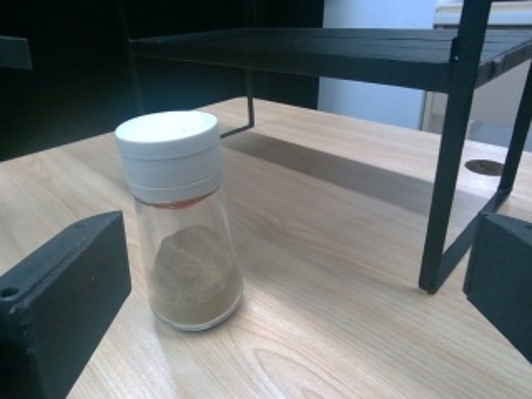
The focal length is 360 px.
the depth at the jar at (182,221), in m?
0.205m.
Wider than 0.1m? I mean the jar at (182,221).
No.
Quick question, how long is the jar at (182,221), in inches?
5.5in.
